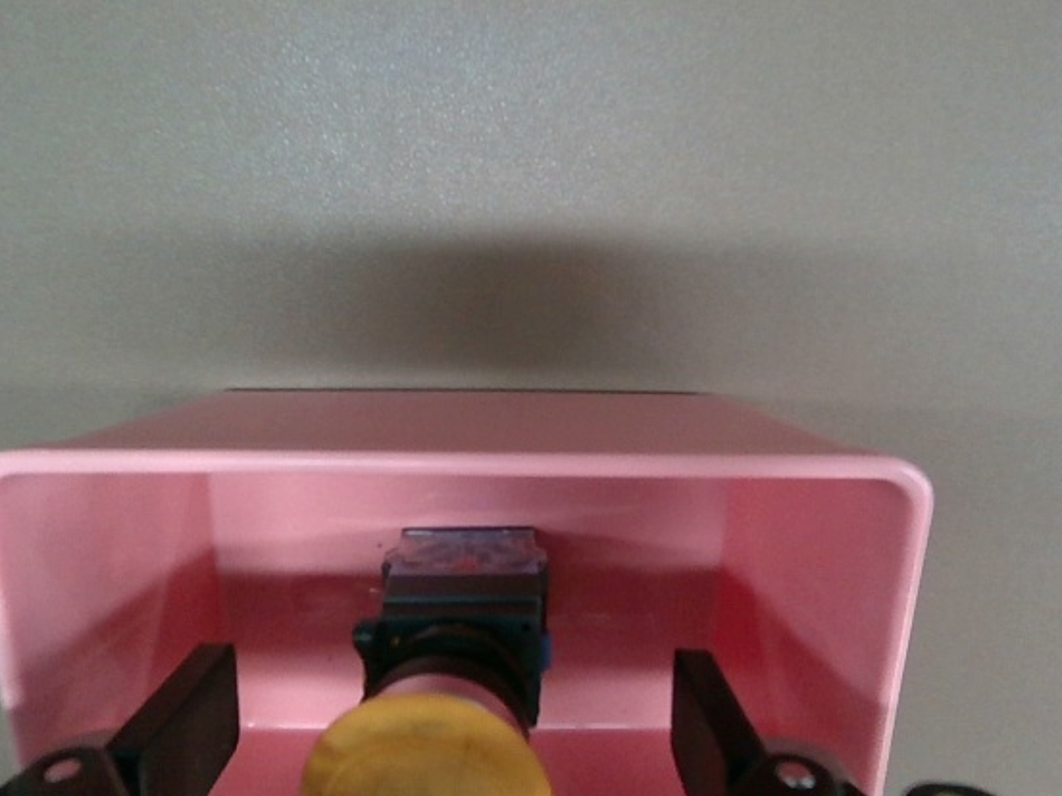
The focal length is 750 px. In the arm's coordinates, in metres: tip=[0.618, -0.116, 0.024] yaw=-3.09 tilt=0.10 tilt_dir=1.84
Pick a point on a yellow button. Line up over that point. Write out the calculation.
Yellow button: at (429, 787)
Spot straight below the gripper: (465, 612)
Offset right in the picture ≈ -0.002 m
Offset up in the picture ≈ 0.015 m (as if seen from straight overhead; perspective puts the point's pixel below the landing spot)
Picture right, in the arm's axes = (cos(yaw), sin(yaw)) = (cos(-3.09), sin(-3.09)) = (-0.999, -0.052)
Picture up, in the arm's axes = (-sin(yaw), cos(yaw)) = (0.052, -0.999)
Move = offset right · picture right + offset up · picture up = -0.002 · (-0.999, -0.052) + 0.015 · (0.052, -0.999) = (0.003, -0.015) m
Goal = tip + move = (0.618, -0.116) + (0.003, -0.015) = (0.621, -0.131) m
Length of the move = √(0.003² + (-0.015)²) = 0.015 m
Lined up before the move (within 0.02 m)? 0.015 < 0.02, so yes
